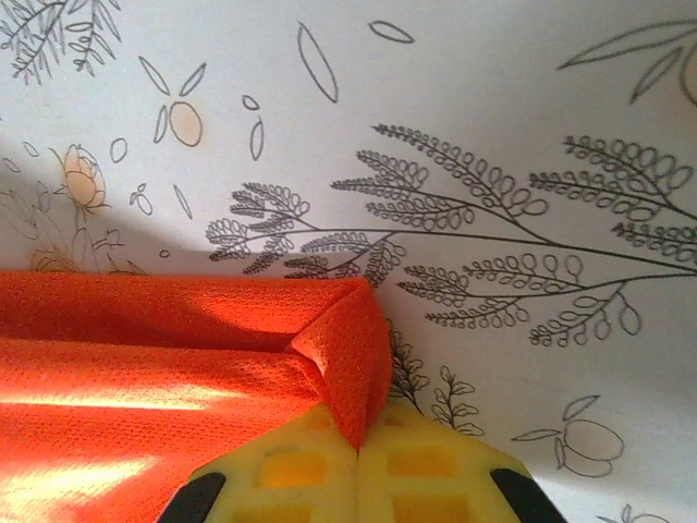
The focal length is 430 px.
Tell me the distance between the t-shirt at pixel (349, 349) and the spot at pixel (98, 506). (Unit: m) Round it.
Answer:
Straight line: 0.13 m.
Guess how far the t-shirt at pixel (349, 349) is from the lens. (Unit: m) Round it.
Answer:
Its depth is about 0.08 m.
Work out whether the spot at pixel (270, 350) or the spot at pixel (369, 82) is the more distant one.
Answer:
The spot at pixel (270, 350) is the farther one.
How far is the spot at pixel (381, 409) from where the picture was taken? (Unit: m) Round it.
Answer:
0.08 m.
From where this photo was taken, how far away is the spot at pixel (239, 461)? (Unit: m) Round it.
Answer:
Depth: 0.07 m.
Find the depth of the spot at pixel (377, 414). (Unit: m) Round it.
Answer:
I'd estimate 0.08 m.
